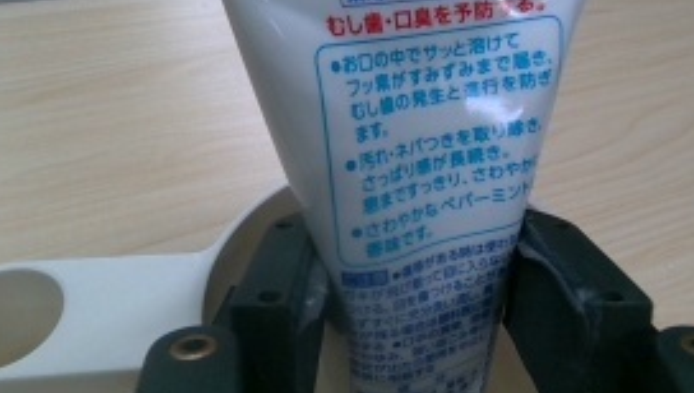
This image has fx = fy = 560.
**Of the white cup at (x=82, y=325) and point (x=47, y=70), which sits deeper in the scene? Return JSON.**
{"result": "point (x=47, y=70)"}

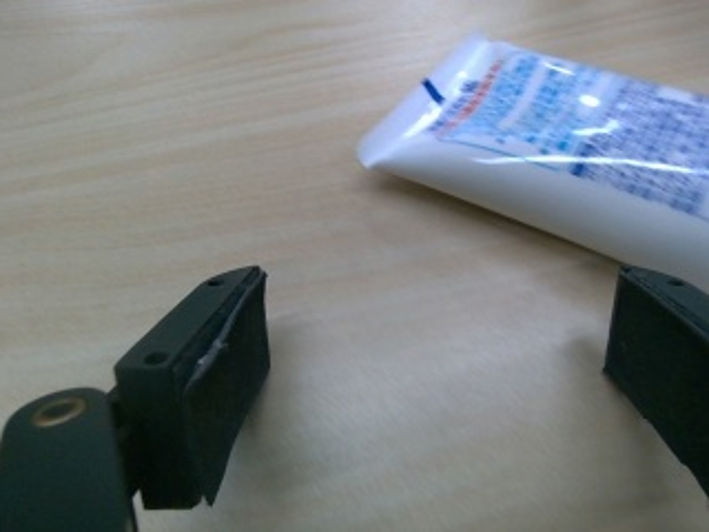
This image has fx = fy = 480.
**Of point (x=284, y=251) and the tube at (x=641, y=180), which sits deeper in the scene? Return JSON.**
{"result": "point (x=284, y=251)"}

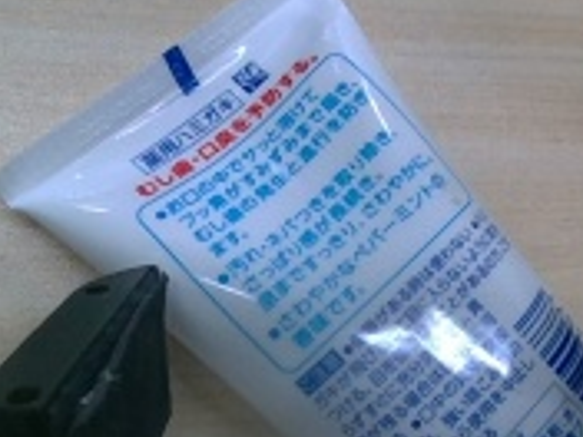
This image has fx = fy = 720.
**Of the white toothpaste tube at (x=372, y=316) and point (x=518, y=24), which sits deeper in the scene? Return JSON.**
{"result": "point (x=518, y=24)"}

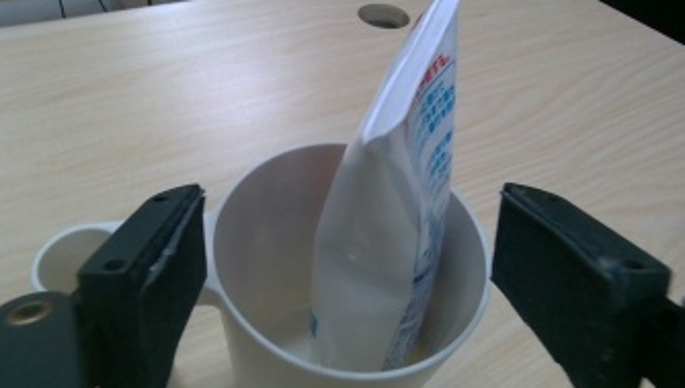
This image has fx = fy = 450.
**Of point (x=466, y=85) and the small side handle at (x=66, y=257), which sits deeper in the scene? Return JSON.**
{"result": "point (x=466, y=85)"}

